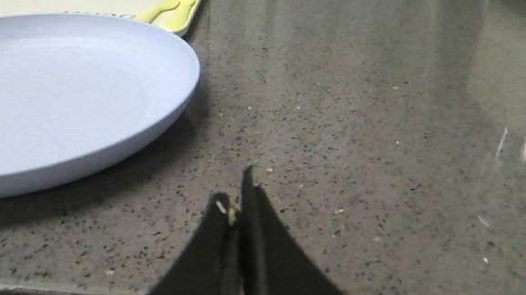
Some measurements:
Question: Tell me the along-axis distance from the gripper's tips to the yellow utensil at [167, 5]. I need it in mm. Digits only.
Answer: 405

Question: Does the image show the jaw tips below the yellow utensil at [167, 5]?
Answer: Yes

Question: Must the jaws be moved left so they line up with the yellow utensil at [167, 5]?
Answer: Yes

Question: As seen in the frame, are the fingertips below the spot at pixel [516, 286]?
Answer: No

